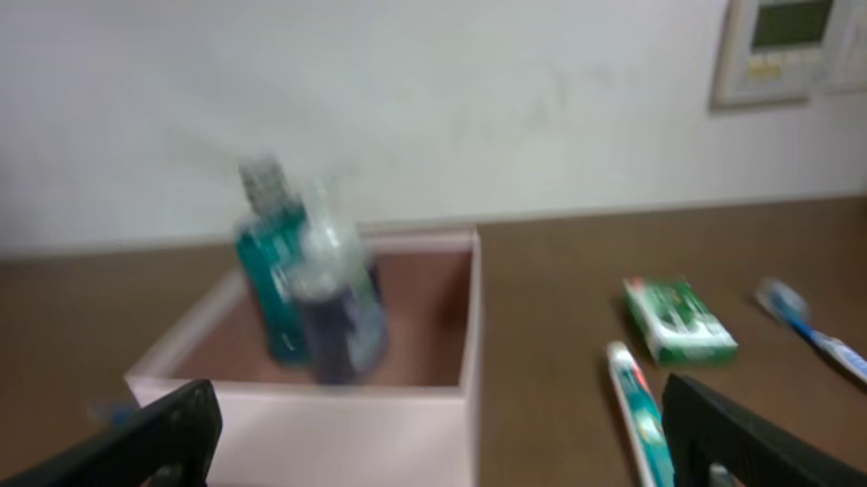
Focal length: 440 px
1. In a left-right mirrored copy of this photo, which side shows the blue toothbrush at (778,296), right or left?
Left.
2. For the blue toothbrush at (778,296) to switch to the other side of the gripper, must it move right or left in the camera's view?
Left.
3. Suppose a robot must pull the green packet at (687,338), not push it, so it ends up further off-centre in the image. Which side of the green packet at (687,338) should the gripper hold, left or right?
Right.
